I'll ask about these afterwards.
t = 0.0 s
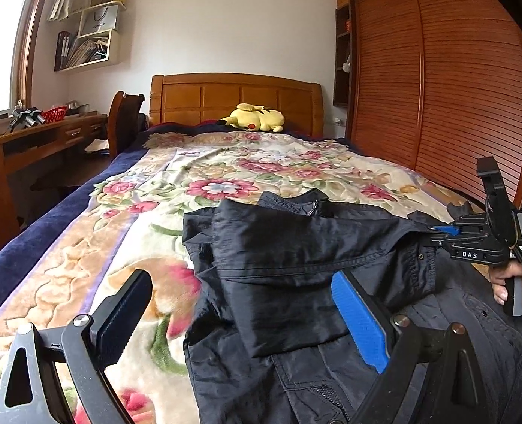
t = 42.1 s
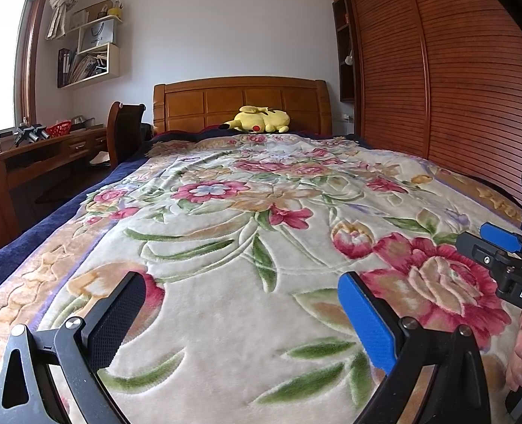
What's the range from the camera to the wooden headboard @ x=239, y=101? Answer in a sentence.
It's about 162.5 cm away.

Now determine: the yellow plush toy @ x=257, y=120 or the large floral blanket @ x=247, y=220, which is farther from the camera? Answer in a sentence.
The yellow plush toy is further away.

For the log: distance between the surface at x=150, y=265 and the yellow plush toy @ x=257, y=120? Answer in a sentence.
I'd say 138.6 cm.

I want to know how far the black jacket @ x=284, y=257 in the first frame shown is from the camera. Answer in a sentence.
It's roughly 24.5 cm from the lens.

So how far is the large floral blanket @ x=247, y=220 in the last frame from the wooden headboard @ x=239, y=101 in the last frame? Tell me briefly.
Approximately 147.4 cm.

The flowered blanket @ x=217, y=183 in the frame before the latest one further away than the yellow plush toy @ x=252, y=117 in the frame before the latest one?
no

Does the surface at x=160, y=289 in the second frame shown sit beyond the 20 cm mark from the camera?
yes

